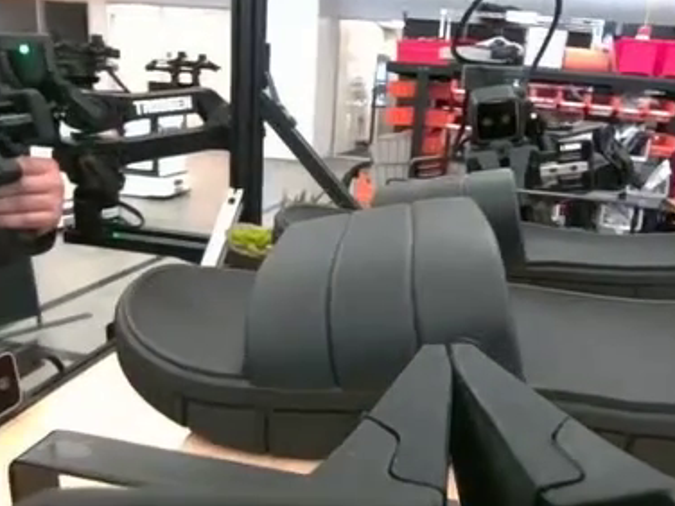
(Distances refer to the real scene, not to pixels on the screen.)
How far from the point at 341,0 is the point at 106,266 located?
10.102 ft

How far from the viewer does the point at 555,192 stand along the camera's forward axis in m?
0.57

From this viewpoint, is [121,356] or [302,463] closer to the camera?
[302,463]

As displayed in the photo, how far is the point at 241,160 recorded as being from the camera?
2.459 feet

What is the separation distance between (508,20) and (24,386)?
393.9 centimetres

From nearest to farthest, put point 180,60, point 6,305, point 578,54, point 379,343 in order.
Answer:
point 379,343
point 578,54
point 6,305
point 180,60

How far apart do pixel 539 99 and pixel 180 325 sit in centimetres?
210.5

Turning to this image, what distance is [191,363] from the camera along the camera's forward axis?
0.16 metres

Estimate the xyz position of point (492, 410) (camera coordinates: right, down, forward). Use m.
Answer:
(0.020, 0.021, 0.074)

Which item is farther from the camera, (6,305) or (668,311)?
(6,305)

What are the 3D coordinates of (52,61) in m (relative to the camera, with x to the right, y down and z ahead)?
(-0.347, -0.234, 0.748)

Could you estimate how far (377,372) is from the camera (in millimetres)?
147

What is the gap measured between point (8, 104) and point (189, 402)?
2.130 feet

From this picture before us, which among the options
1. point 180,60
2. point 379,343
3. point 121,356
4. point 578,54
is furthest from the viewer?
point 180,60

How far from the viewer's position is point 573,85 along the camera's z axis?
2.01 metres

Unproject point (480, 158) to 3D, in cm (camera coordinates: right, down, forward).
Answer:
(14.3, -9.3, 57.0)

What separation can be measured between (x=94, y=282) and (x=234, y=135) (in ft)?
8.16

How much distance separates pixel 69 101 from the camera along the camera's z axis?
77.4cm

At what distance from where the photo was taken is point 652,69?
1936mm

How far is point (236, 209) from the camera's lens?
0.75 m

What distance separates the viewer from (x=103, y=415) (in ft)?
1.42

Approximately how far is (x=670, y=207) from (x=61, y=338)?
7.703ft

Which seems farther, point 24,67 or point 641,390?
point 24,67
